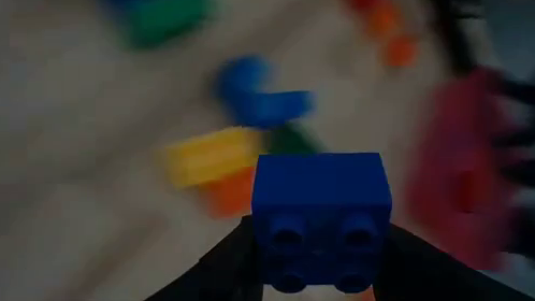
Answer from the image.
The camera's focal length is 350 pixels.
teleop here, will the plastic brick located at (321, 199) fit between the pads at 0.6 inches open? No
